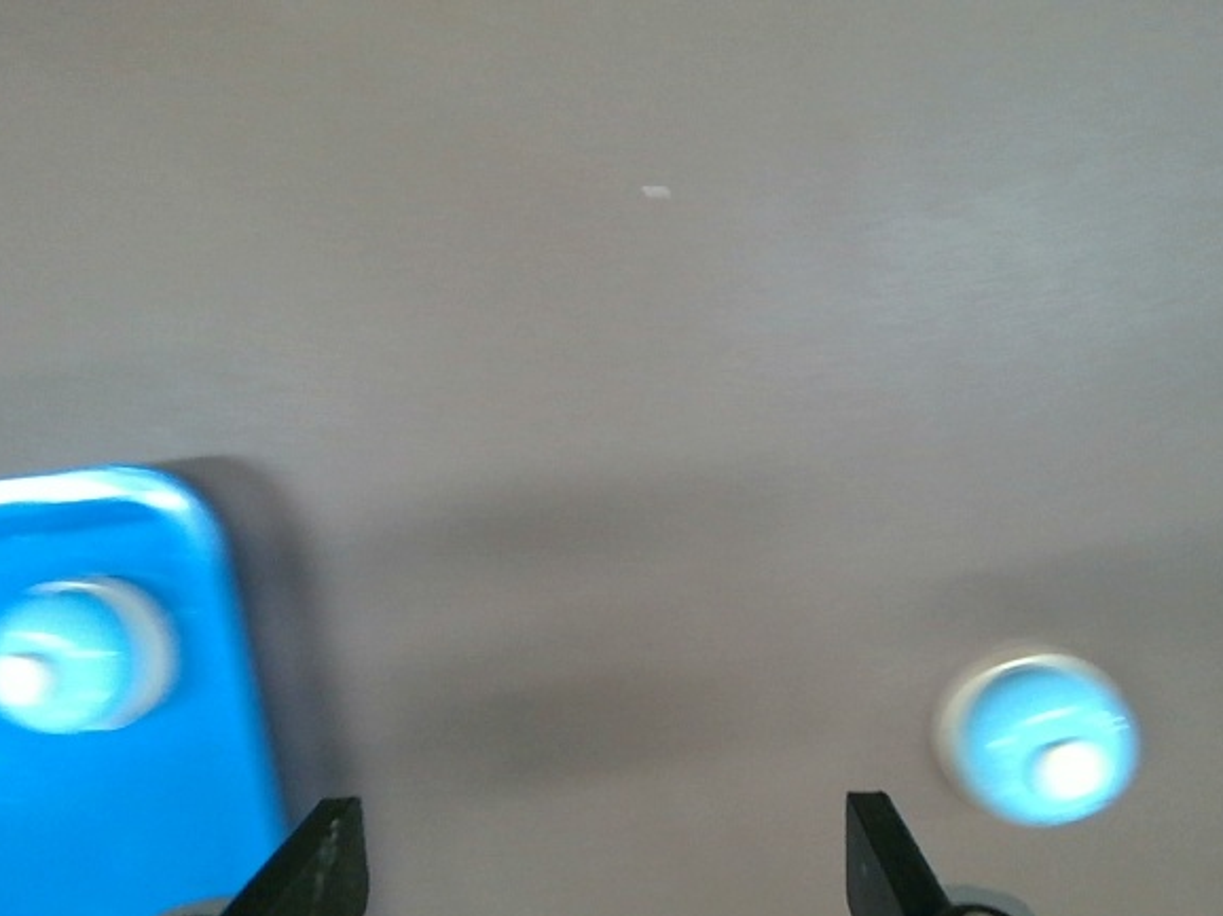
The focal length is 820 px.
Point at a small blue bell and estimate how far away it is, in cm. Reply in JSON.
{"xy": [1035, 737], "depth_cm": 28.7}
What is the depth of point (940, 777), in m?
0.326
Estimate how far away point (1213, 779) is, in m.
0.317
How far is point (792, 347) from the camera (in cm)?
31.0
